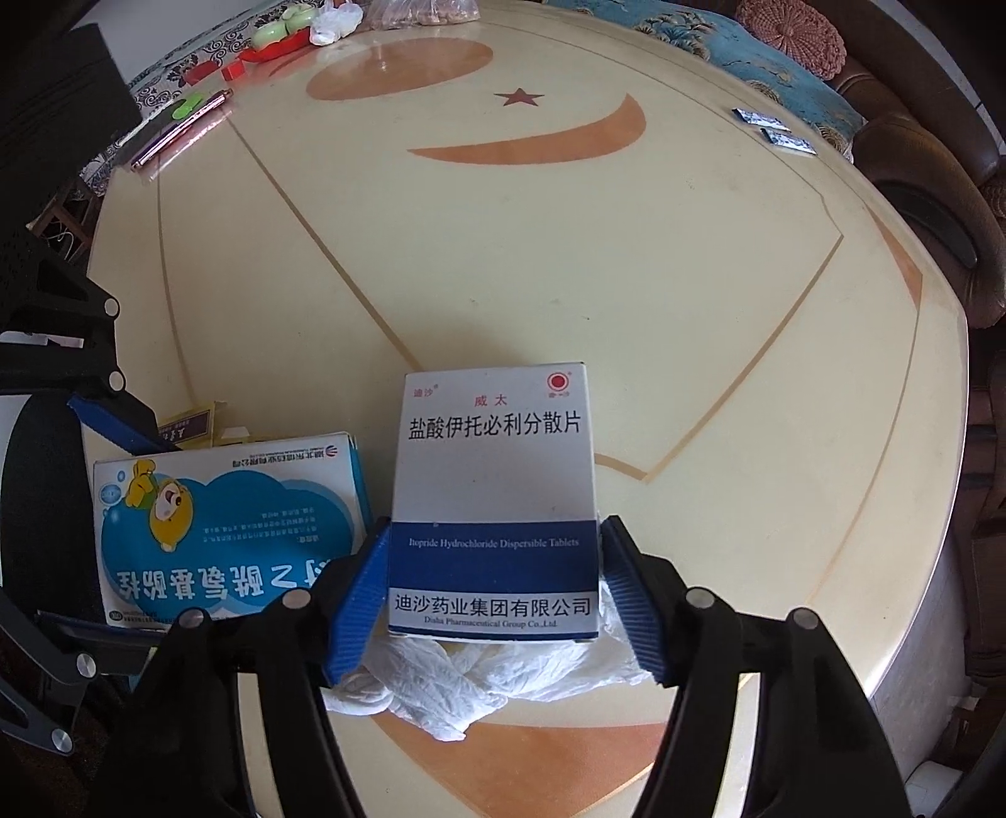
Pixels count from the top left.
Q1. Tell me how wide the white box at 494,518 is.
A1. around 5.6 centimeters

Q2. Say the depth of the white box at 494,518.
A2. around 10.2 centimeters

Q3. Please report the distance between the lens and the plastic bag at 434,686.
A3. around 9.2 centimeters

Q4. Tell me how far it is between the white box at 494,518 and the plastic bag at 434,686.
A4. around 5.4 centimeters

